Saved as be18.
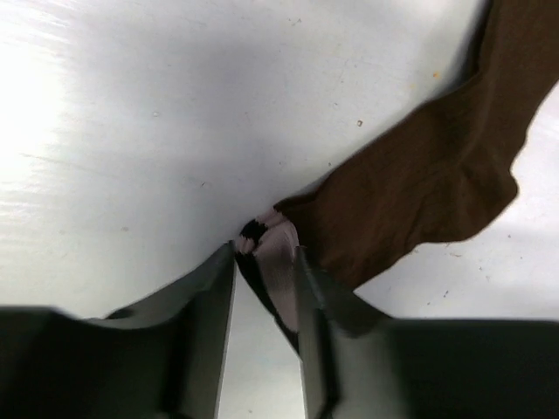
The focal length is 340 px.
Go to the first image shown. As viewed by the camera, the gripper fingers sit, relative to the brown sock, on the left.
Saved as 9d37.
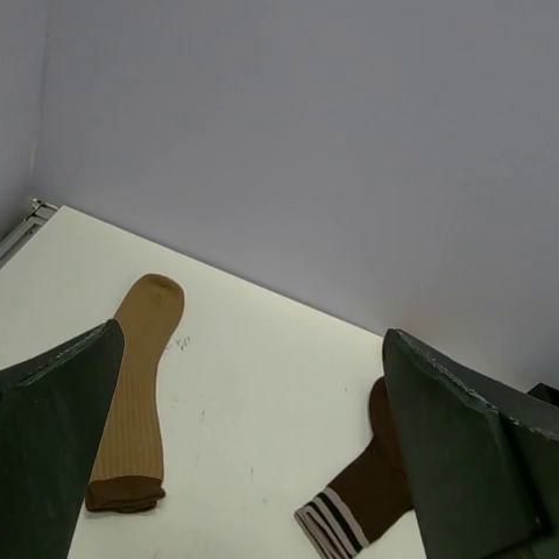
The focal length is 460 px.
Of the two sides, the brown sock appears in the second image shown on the left.
